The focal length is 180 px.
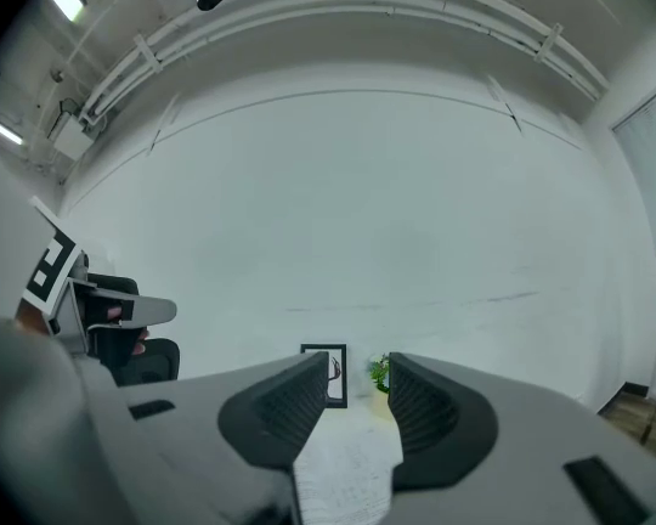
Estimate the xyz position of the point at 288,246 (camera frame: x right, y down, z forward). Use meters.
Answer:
(-0.145, -0.060, 0.670)

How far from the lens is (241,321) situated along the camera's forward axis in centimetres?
64.9

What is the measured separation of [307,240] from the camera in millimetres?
663

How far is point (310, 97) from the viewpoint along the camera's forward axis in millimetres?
808

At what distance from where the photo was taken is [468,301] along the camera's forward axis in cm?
53.1

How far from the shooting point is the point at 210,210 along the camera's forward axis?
758 millimetres

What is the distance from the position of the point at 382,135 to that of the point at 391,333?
824 millimetres

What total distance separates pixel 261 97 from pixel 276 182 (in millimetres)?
697

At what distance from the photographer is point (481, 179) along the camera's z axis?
59.9cm

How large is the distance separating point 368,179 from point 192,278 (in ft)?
2.768

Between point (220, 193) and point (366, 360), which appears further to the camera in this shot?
point (220, 193)

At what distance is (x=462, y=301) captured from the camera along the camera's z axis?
53.5 cm

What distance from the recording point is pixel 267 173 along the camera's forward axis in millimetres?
743

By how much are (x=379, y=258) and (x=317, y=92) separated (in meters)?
0.985

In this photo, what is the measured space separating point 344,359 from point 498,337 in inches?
22.93

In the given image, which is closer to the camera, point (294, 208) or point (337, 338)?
point (337, 338)

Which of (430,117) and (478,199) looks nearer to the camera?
(478,199)

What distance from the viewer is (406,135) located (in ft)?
2.250

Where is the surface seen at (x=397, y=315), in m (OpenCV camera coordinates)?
(0.229, 0.178, 0.567)

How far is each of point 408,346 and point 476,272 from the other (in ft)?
1.218

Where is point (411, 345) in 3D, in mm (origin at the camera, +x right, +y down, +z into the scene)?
(271, 280, 540)
